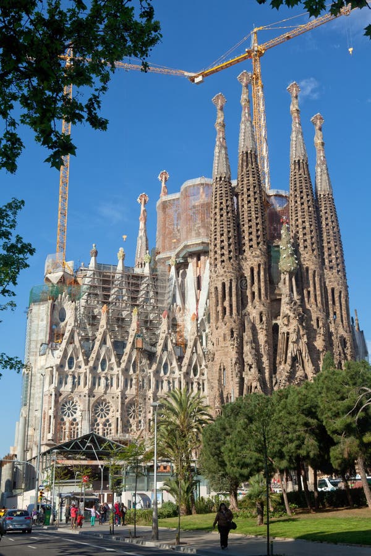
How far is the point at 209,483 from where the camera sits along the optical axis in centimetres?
4531

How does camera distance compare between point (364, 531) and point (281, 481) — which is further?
point (281, 481)

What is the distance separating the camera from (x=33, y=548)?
2098 cm

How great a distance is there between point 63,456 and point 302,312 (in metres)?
30.8

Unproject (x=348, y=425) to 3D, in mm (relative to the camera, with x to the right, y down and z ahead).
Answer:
(8531, 7754, 33562)

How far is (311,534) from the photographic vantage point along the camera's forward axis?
22844 mm

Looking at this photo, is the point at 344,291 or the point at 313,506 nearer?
the point at 313,506

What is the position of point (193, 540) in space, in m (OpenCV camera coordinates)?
(0.29, 9.98, 24.38)

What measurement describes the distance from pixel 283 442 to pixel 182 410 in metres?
11.6

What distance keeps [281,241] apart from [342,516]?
50.2 meters

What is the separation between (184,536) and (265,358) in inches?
1839

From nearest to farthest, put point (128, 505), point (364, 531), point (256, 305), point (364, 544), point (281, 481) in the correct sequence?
point (364, 544) < point (364, 531) < point (281, 481) < point (128, 505) < point (256, 305)

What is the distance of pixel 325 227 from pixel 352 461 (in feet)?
160

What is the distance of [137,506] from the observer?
48406 millimetres

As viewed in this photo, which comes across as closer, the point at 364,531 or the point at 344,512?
the point at 364,531

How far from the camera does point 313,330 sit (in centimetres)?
7462

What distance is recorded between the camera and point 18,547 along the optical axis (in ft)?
71.2

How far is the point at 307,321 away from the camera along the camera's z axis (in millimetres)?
75125

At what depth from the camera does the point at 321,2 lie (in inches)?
405

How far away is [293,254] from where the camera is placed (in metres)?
77.0

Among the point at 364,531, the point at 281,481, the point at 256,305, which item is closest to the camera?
the point at 364,531

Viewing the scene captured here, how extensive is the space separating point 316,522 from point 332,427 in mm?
7079

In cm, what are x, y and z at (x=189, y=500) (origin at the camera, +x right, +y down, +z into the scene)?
(26, 1442, 4147)
